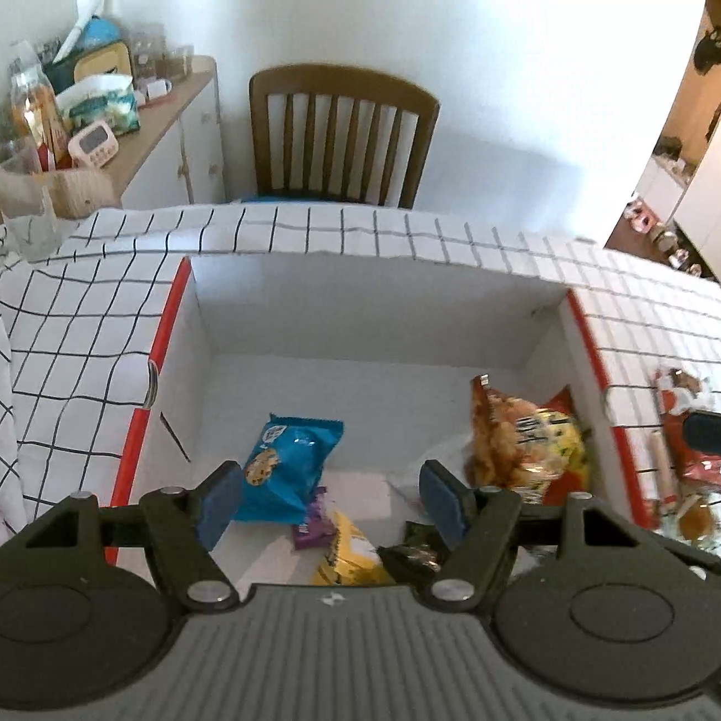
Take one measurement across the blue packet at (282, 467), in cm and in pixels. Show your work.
Actual span ≈ 4.6 cm
Edge pixels: (250, 453), (317, 483)
Span in the image = √((317 - 250)² + (483 - 453)²) = 73 px
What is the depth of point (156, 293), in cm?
36.8
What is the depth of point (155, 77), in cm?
67.0
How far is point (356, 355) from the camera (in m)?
0.331
